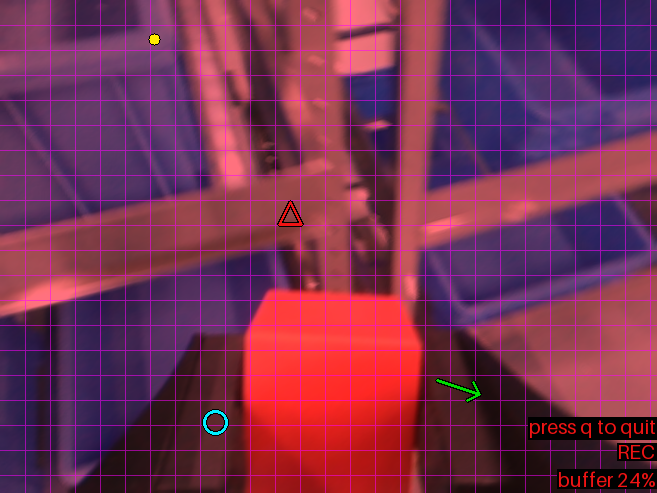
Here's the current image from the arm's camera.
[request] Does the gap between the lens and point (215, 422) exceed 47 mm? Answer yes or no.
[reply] yes
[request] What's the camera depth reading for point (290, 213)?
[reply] 513 mm
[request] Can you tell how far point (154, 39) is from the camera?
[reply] 349 mm
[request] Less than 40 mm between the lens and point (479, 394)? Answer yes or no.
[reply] no
